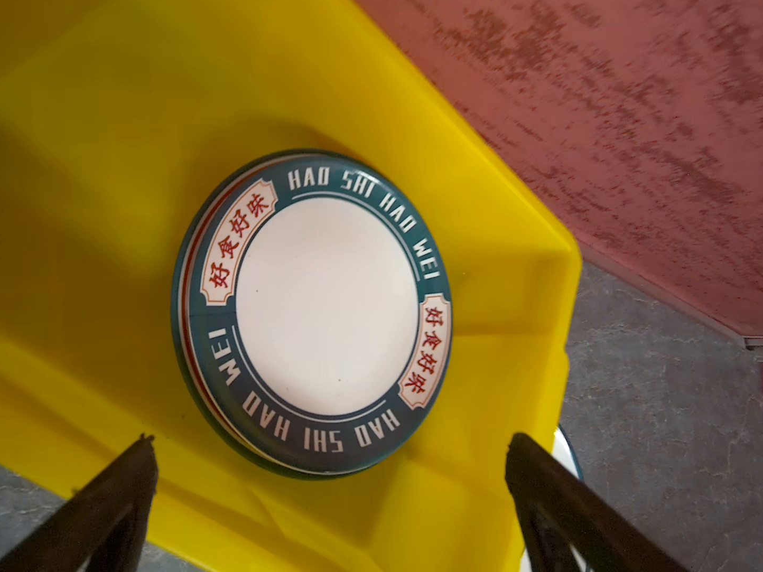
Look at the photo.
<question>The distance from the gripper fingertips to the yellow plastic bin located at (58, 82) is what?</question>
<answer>250 mm</answer>
